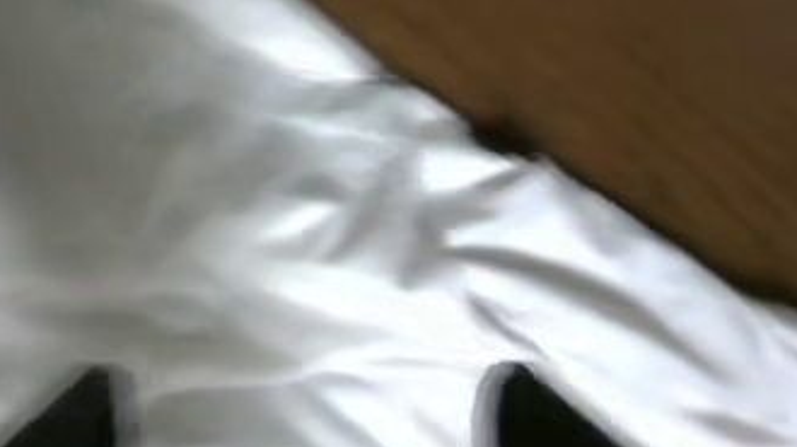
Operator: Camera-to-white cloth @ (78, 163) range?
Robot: The estimated depth of the white cloth from the camera is 21.7 cm.
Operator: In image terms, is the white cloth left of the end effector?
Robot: yes
